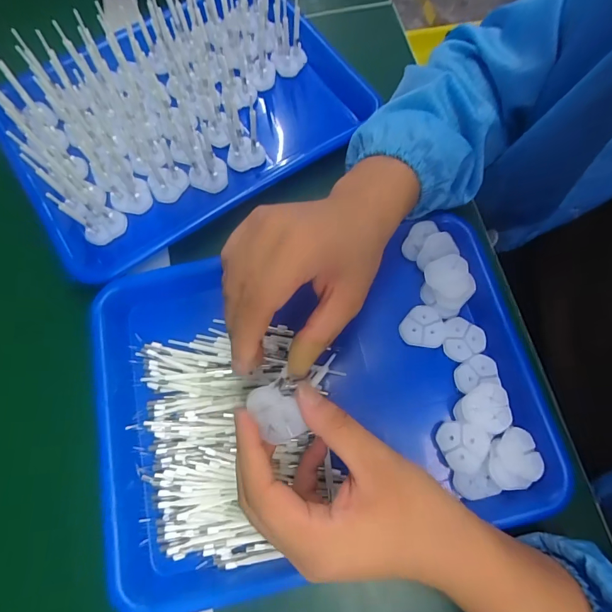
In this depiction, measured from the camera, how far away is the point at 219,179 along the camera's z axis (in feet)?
1.238

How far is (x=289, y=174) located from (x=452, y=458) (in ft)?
0.916

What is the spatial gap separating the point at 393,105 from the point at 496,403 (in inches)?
9.97

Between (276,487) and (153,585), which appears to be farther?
(153,585)

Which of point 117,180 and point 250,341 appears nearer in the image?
point 250,341

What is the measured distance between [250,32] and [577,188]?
0.377 m

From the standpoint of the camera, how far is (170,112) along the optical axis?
0.403 metres

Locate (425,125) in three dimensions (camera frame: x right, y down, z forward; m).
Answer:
(0.092, -0.140, 0.303)

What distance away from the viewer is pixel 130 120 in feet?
1.265

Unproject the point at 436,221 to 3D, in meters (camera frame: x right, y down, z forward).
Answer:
(0.115, -0.074, 0.346)

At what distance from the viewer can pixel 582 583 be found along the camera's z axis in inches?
9.19

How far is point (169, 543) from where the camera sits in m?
0.280

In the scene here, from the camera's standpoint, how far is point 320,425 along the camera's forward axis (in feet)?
0.707

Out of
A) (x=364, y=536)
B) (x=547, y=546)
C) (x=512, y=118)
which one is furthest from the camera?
(x=512, y=118)

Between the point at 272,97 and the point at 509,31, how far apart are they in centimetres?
22.8

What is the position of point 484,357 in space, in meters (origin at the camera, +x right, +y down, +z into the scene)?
(0.148, 0.043, 0.324)

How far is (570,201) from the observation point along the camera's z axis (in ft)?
0.910

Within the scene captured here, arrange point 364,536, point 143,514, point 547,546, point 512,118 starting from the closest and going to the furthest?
point 364,536 < point 547,546 < point 143,514 < point 512,118

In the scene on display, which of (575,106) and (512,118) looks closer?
(575,106)

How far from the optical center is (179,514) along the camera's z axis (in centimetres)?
27.8

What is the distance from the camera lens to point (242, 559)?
27.6 cm

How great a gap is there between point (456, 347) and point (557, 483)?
0.116 meters

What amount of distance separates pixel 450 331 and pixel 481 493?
4.93 inches
